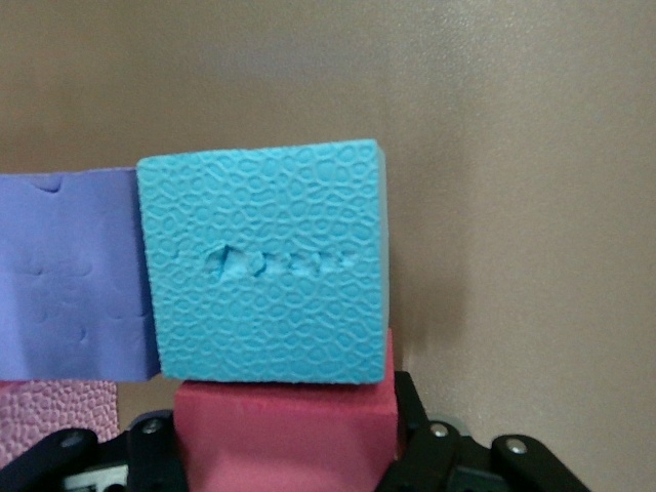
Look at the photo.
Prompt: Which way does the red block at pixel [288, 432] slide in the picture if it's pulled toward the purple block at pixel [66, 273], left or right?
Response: Left.

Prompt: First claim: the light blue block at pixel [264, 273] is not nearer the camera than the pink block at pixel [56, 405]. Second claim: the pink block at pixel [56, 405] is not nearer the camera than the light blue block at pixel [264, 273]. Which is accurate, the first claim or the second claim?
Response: The second claim.

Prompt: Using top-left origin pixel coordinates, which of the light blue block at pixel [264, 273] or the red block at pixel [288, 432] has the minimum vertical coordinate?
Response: The light blue block.

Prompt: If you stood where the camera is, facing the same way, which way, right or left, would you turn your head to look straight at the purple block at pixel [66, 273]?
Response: Left.

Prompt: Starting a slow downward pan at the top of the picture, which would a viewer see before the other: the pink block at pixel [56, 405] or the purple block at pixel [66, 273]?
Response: The purple block.

